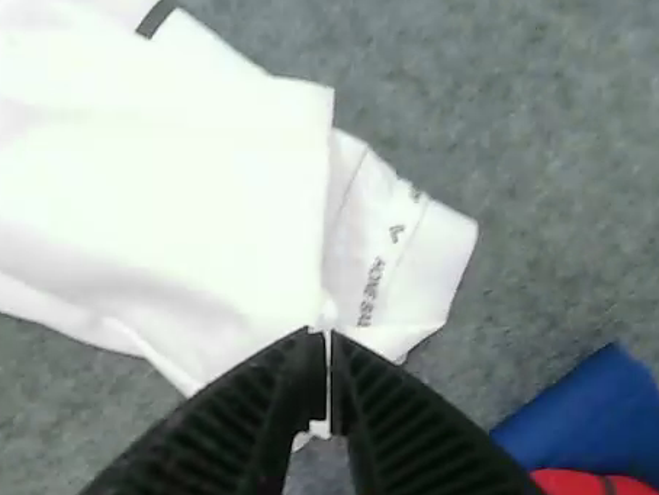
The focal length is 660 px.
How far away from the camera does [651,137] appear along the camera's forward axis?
0.222m

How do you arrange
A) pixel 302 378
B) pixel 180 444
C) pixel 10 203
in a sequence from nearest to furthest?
pixel 180 444 < pixel 302 378 < pixel 10 203

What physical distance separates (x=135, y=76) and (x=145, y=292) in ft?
0.210

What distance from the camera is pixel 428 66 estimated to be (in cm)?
21.1

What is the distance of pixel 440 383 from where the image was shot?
0.225 meters

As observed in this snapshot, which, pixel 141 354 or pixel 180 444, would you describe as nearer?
pixel 180 444

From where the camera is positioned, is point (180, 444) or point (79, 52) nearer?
point (180, 444)

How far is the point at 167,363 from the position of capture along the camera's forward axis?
209 millimetres

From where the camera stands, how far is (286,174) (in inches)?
7.83

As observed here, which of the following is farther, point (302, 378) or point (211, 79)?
point (211, 79)

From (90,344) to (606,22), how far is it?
0.644 feet

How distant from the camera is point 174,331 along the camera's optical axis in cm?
20.5

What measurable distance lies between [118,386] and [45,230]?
55 millimetres

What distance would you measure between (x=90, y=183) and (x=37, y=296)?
0.039 metres

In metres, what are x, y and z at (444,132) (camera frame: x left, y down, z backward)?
(-0.038, -0.037, -0.214)

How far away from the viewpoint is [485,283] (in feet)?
0.728

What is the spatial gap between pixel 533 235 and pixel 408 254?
0.045 m

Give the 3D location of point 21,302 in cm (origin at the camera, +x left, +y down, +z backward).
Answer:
(9.3, 1.7, -20.5)

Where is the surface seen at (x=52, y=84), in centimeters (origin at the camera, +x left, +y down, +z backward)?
(8.0, -4.7, -19.7)

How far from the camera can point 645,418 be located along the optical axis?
211mm

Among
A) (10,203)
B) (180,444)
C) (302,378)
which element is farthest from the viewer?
(10,203)

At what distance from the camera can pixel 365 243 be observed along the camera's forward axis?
21.1cm

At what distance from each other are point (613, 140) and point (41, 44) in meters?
0.182
